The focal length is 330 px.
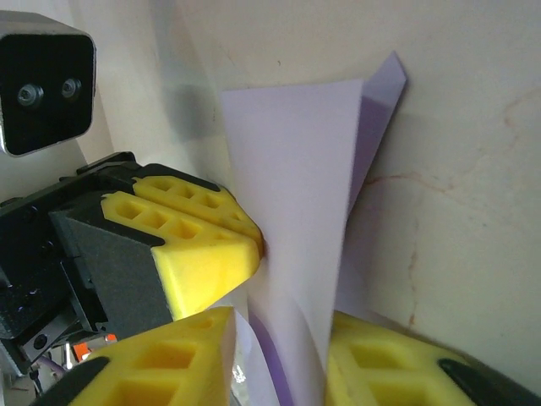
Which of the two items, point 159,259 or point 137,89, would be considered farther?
point 137,89

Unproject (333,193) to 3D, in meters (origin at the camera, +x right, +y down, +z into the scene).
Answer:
(0.016, -0.002, 0.084)

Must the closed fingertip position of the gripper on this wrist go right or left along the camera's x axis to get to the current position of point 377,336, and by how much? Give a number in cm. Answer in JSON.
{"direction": "right", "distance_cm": 2.3}

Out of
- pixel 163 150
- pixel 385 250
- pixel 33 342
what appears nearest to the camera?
pixel 385 250

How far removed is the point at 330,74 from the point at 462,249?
49 millimetres

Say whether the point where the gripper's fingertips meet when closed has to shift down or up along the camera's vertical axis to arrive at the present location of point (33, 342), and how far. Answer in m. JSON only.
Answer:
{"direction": "down", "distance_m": 0.022}

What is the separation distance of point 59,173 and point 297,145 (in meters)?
0.120

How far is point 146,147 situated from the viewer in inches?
12.84

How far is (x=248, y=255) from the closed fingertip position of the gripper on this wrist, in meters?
0.036

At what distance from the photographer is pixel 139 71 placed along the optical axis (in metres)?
0.269

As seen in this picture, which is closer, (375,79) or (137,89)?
(375,79)

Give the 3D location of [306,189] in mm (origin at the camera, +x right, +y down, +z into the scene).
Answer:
(11, -4, 95)

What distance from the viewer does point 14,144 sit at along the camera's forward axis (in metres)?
0.119

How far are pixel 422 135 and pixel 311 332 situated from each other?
0.063 metres

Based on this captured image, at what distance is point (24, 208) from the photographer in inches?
4.65

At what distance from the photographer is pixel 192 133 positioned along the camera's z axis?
18.8 cm

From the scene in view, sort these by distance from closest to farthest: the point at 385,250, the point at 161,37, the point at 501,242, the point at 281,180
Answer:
the point at 501,242
the point at 385,250
the point at 281,180
the point at 161,37

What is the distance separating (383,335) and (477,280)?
2.3 centimetres

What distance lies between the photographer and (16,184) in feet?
0.450

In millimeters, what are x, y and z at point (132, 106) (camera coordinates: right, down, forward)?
(-142, -101, 343)

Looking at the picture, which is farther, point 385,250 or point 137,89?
point 137,89

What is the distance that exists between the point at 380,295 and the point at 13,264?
0.123 metres

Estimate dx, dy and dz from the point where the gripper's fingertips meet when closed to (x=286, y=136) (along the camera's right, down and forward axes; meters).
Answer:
(0.004, -0.054, 0.006)

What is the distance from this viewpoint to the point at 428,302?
73 mm

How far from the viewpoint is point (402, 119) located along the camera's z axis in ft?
0.217

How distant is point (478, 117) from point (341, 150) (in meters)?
0.030

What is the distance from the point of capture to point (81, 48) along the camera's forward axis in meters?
0.128
